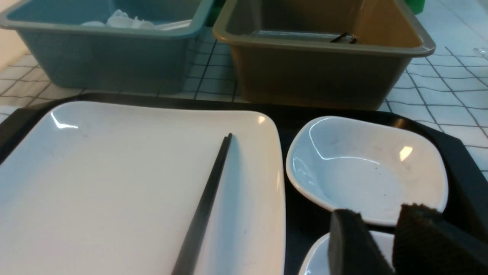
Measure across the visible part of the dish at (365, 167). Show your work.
True size ≈ 13.0 cm
Edge pixels: (287, 156), (448, 189)
Size in pixels = √((448 − 287)² + (189 − 156)²) = 164 px
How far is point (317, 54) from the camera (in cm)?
34.7
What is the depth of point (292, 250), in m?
0.255
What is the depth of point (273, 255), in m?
0.248
